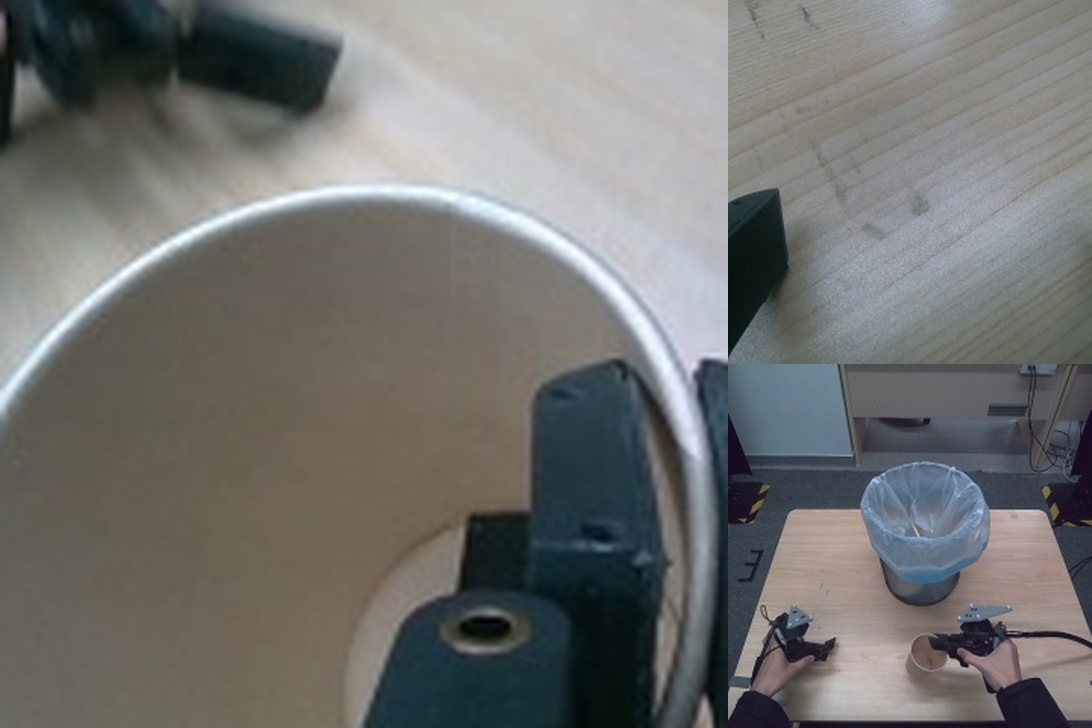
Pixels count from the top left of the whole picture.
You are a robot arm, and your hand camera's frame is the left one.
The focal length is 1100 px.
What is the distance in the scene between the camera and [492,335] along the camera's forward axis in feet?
0.499

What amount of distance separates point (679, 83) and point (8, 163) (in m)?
0.232

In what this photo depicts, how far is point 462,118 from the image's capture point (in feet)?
0.962

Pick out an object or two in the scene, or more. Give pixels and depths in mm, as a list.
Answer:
- cup [235,441]: 168 mm

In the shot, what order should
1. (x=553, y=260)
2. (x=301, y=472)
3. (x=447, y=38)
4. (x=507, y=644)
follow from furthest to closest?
(x=447, y=38) > (x=301, y=472) > (x=553, y=260) > (x=507, y=644)

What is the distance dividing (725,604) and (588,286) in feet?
0.120

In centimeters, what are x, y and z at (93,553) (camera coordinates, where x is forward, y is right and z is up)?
(15.0, -3.4, -2.5)

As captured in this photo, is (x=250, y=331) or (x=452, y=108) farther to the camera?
(x=452, y=108)

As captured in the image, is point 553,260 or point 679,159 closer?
point 553,260

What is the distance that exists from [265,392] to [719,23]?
0.555 ft

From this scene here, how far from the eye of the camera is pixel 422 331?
0.522 ft

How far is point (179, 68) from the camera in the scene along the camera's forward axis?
308mm

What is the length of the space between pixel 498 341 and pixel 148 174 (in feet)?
0.712

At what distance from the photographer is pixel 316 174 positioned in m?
0.310

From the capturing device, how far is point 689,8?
0.900ft

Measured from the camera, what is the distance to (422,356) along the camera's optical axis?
16.4 centimetres

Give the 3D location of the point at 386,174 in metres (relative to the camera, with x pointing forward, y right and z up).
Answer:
(0.297, 0.007, 0.050)

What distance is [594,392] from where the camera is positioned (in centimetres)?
9.8
